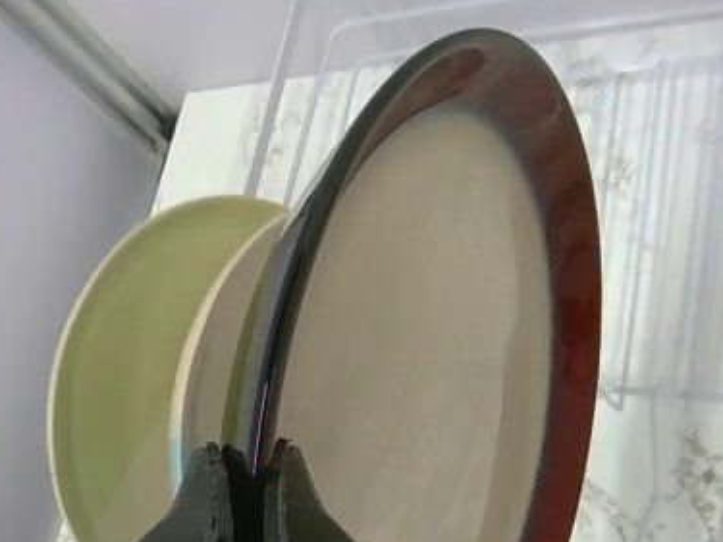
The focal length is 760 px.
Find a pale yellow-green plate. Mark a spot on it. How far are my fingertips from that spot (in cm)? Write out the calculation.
Where the fingertips would meet: pixel (255, 461), depth ≈ 14.9 cm
Pale yellow-green plate: pixel (122, 344), depth ≈ 32.4 cm
Ahead = object depth − fingertip depth = 32.4 − 14.9 = 17.5 cm
Right of the fingertips ≈ -5.9 cm
Down from the fingertips ≈ -2.8 cm
Straight-line distance = √(ahead² + right² + down²) = √(17.5² + (-5.9)² + (-2.8)²) = 18.7 cm
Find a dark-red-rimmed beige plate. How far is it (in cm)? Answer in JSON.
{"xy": [427, 344], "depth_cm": 20.3}
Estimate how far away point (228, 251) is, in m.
0.359
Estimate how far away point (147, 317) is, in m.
0.333
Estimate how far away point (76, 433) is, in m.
0.310
